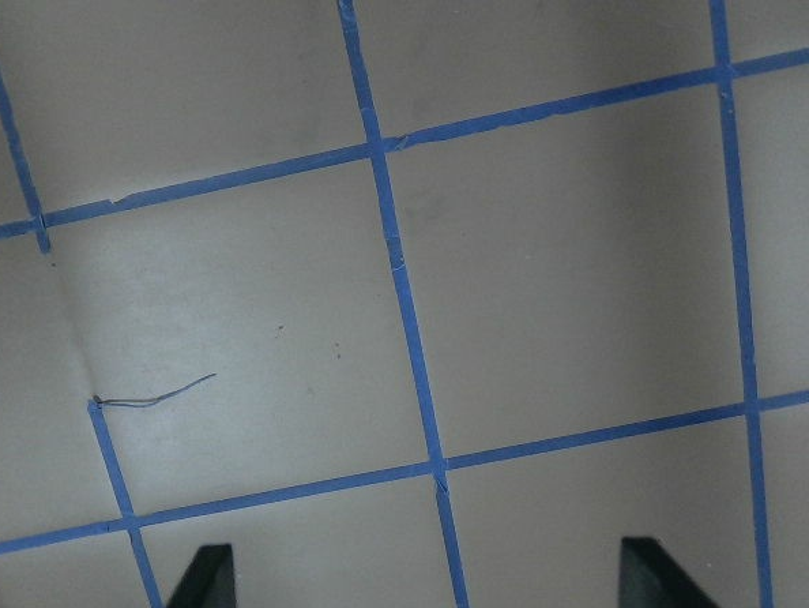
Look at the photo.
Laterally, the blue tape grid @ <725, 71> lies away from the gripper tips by 22.2 cm right.
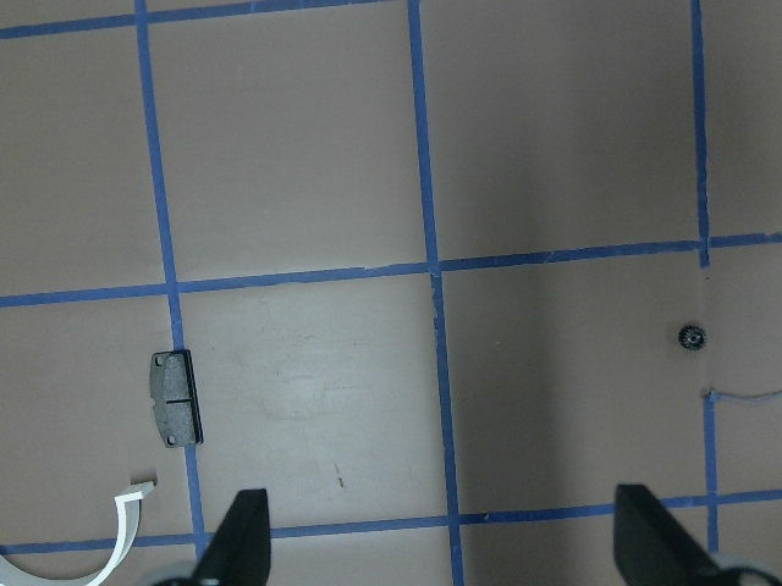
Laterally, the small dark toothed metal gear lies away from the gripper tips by 25.2 cm right.
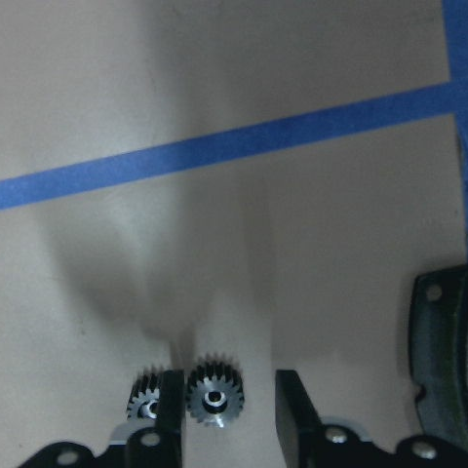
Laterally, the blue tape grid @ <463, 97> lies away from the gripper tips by 7.7 cm right.
